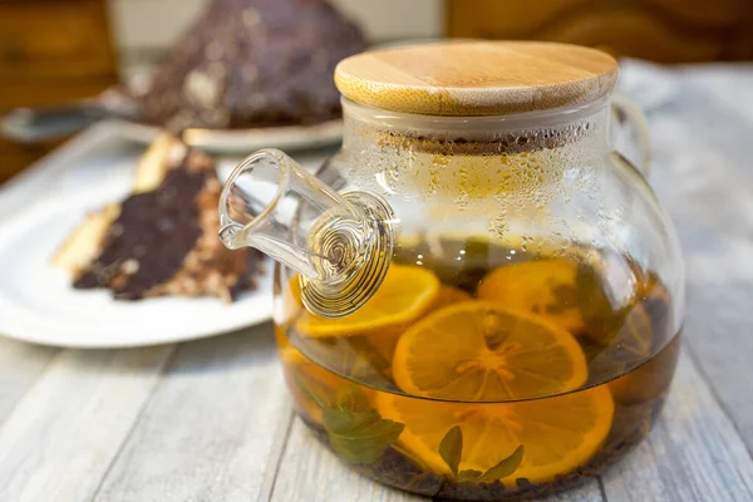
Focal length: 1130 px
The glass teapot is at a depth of 0.36 m.
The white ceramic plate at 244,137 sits 0.72 m from the camera.
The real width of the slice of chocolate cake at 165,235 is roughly 0.07 m.
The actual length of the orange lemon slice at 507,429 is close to 0.07 m.
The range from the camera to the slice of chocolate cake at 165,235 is 0.52 m.
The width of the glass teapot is 0.15 m.
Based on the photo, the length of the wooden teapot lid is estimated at 0.09 m.
